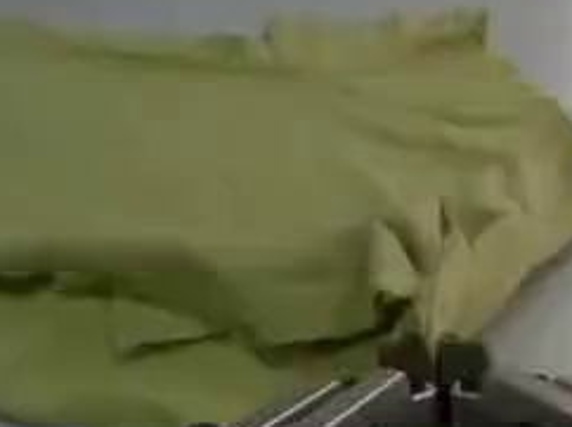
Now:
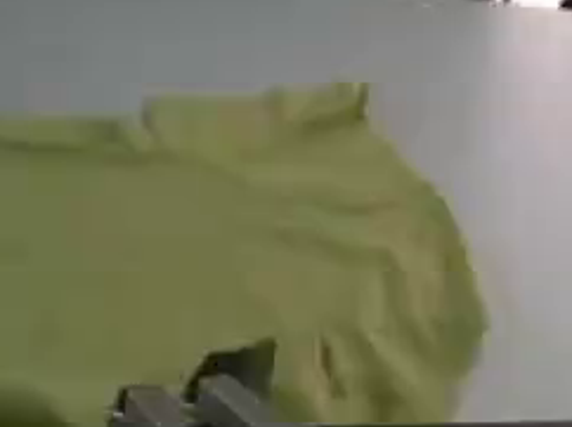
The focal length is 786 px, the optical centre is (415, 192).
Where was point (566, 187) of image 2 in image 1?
out of view
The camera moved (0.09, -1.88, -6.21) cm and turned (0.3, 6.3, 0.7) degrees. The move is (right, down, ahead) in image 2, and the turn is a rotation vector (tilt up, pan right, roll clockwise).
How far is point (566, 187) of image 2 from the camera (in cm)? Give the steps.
Match in image 1: out of view, so can't triangulate
Depth by eye ≈ 50.6 cm
